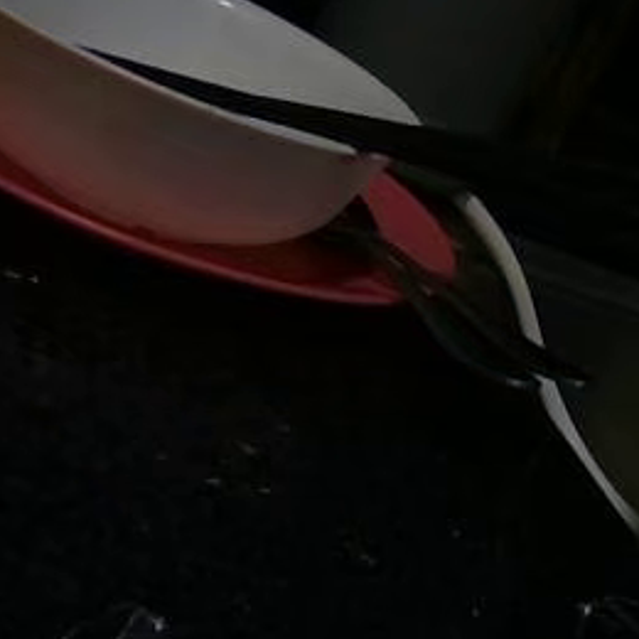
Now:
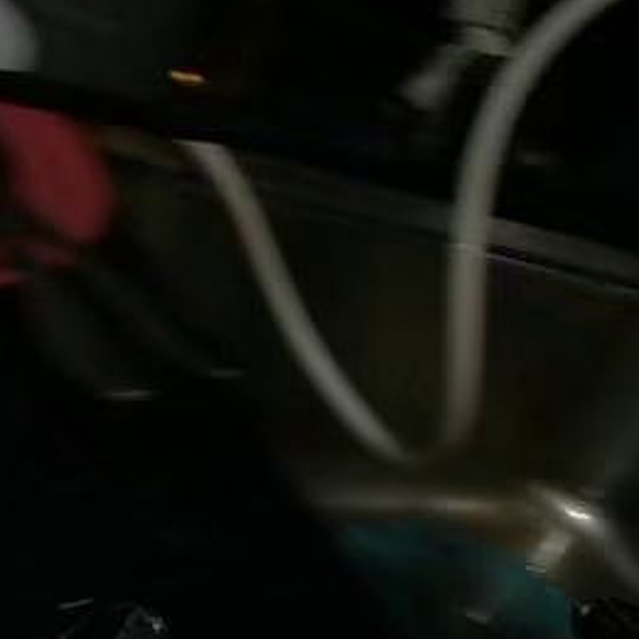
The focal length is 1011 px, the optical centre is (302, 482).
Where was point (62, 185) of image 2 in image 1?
[415, 239]
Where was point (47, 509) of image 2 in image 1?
[415, 464]
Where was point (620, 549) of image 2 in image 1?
out of view
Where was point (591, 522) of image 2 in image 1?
out of view
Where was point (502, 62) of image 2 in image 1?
out of view
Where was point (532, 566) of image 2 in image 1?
out of view
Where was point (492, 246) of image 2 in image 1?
out of view
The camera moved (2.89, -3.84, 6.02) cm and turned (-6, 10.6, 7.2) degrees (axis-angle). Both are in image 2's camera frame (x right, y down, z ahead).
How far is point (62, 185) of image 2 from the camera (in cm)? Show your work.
Same point in image 1: (415, 239)
Lens distortion: small
Without the rotation = (415, 239) rotated by (6, -10.6, -7.2) degrees = (189, 123)
Disparity in x = 189 - 62 = 127 px
Pixels from centre = 189 - 302 = -113 px
Depth = (focal length · move right - pixels from centre · move ahead) / disparity = (1011 · 2.89 - (-113) · 6.02) / 127 = (2921.79 - (-680.26)) / 127 = 3602.05 / 127 = 28.4 cm
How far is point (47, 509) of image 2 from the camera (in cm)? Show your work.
Same point in image 1: (415, 464)
Lens distortion: small
Without the rotation = (415, 464) rotated by (6, -10.6, -7.2) degrees = (218, 355)
Disparity in x = 218 - 47 = 171 px
Pixels from centre = 218 - 302 = -84 px
Depth = (focal length · move right - pixels from centre · move ahead) / disparity = (1011 · 2.89 - (-84) · 6.02) / 171 = (2921.79 - (-505.68)) / 171 = 3427.47 / 171 = 20.0 cm
